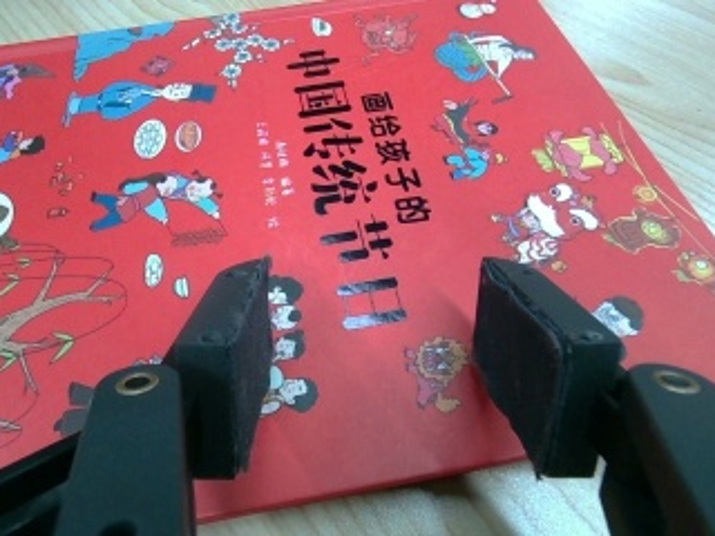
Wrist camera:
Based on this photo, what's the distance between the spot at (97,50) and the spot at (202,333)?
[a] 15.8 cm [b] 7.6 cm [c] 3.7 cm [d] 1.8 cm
a
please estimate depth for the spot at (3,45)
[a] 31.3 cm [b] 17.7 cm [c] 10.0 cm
b
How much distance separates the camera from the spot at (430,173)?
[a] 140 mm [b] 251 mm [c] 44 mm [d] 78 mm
a
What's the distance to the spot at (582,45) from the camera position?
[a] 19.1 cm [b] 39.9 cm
a
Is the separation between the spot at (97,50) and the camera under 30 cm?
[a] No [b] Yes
b
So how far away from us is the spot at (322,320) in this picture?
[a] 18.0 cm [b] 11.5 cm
b
